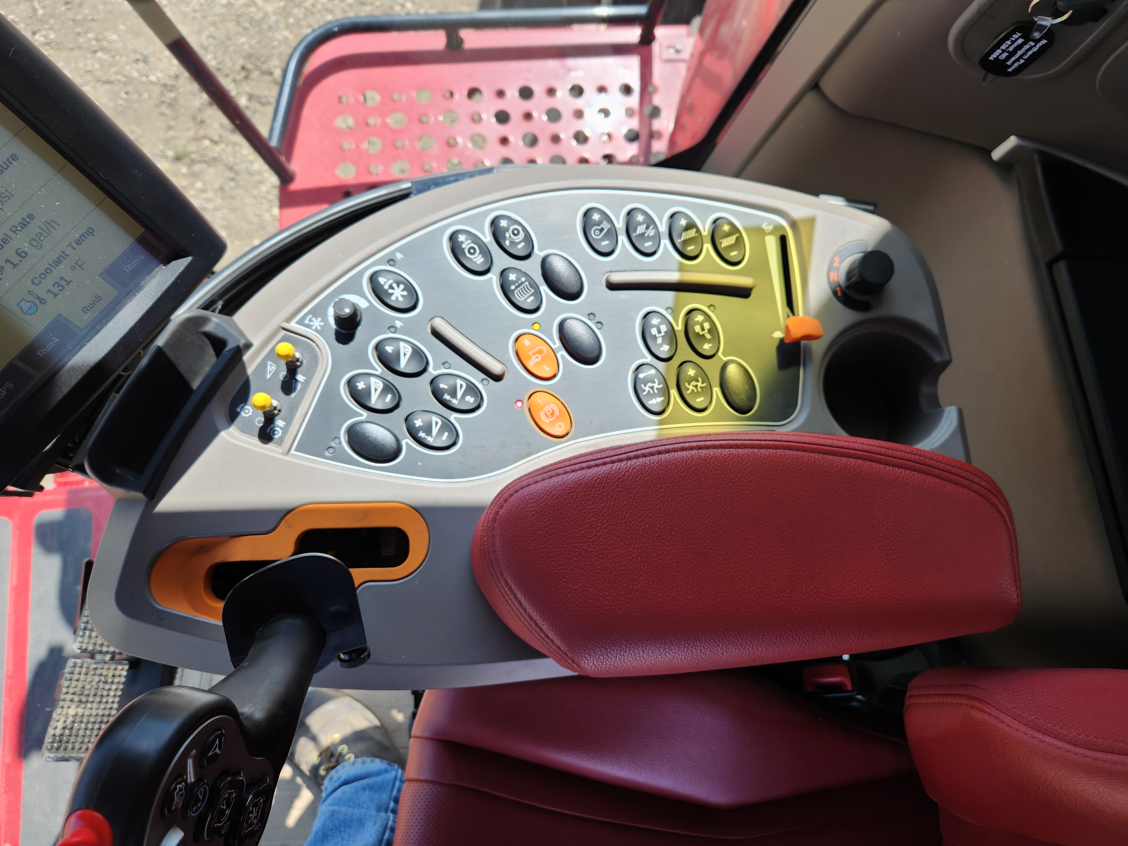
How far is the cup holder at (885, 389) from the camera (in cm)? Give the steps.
Edge pixels: (824, 367), (945, 367)
Physical size: about 9.1 cm
Size in pixels = 945 - 824 = 121 px
Focal length: about 750 px
Depth = focal length * physical size / size in pixels = 750 * 9.1 / 121 = 56.4 cm
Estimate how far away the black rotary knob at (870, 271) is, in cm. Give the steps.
Edge pixels: (839, 273), (893, 273)
Physical size: about 3.9 cm
Size in pixels = 893 - 839 = 54 px
Depth = focal length * physical size / size in pixels = 750 * 3.9 / 54 = 54.2 cm
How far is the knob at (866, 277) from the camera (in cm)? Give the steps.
Edge pixels: (839, 273), (893, 272)
Physical size: about 3.9 cm
Size in pixels = sqrt((893 - 839)^2 + (273 - 272)^2) = 54 px
Depth = focal length * physical size / size in pixels = 750 * 3.9 / 54 = 54.2 cm
